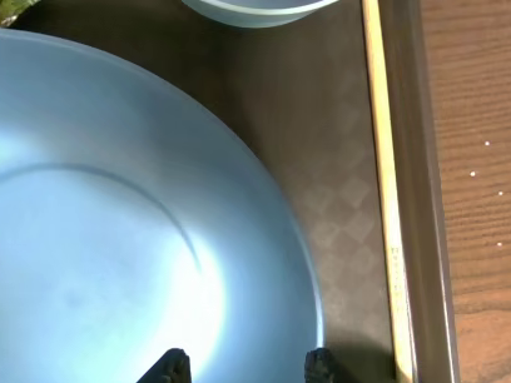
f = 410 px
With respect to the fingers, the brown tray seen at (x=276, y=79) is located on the right.
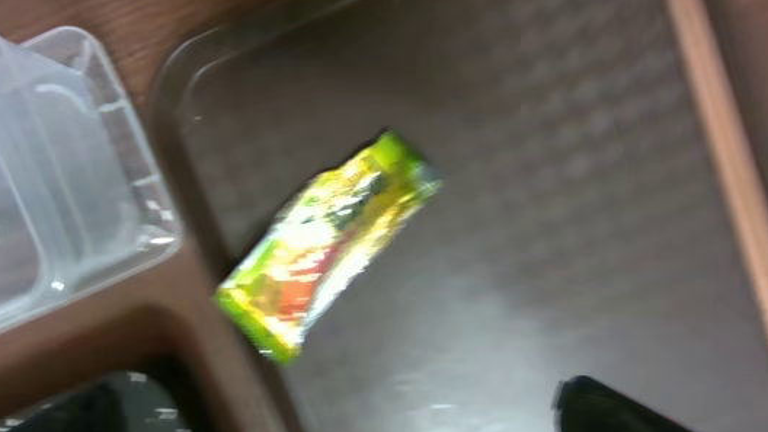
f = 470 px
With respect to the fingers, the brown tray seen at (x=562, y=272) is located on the right.
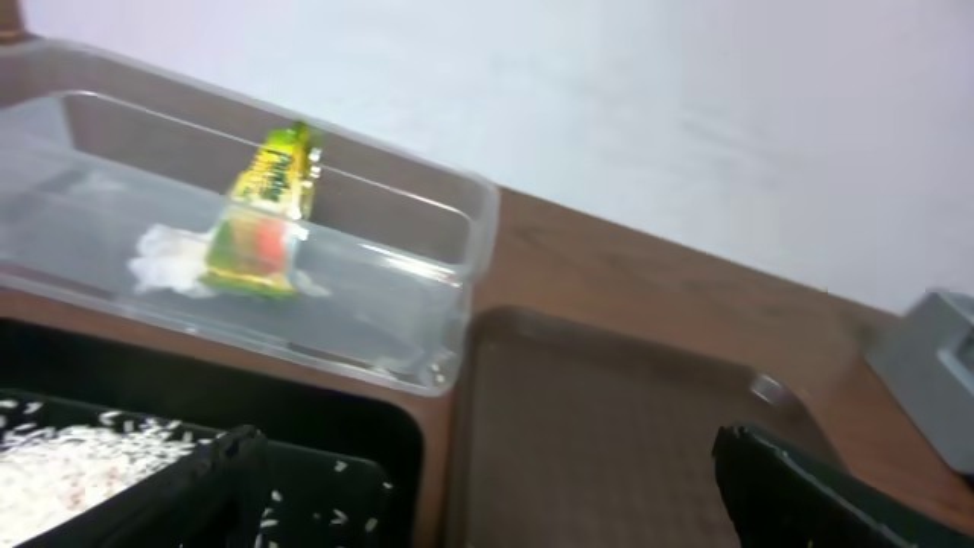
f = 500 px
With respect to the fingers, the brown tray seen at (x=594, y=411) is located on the right.
